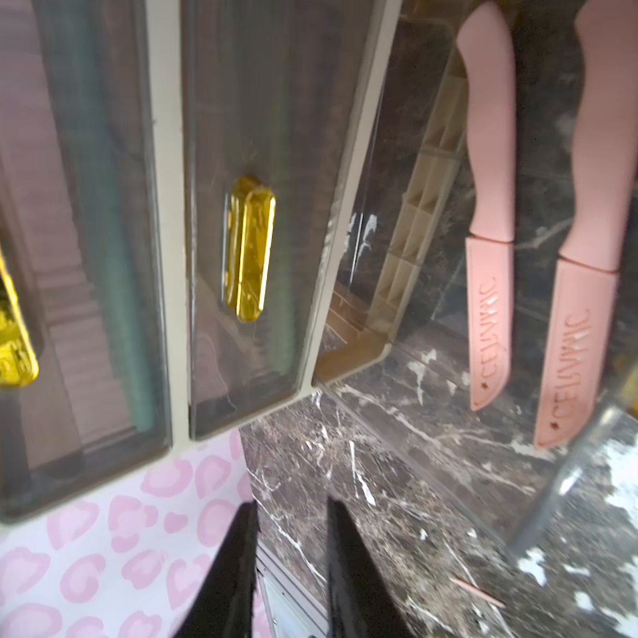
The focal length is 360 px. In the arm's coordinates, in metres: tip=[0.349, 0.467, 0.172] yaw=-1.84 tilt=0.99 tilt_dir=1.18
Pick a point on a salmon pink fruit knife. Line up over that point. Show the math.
Salmon pink fruit knife: at (616, 27)
Spot straight below the gripper: (542, 375)
Error right in the image ≈ -0.004 m
Error up in the image ≈ 0.126 m
Image right, in the arm's axes = (cos(yaw), sin(yaw)) = (cos(-1.84), sin(-1.84)) = (-0.266, -0.964)
Image up, in the arm's axes = (-sin(yaw), cos(yaw)) = (0.964, -0.266)
Move = error right · image right + error up · image up = -0.004 · (-0.266, -0.964) + 0.126 · (0.964, -0.266) = (0.123, -0.030) m
Target = tip + move = (0.349, 0.467) + (0.123, -0.030) = (0.472, 0.437) m
Length of the move = √(0.123² + (-0.030)²) = 0.127 m
Lined up to begin with (within 0.02 m)? 0.127 ≥ 0.02, so no
